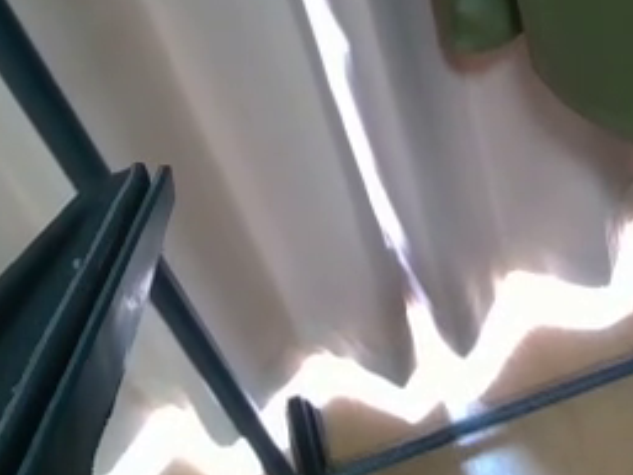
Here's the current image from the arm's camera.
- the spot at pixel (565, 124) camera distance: 756 millimeters
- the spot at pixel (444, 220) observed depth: 762 millimeters
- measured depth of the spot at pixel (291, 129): 652 millimeters
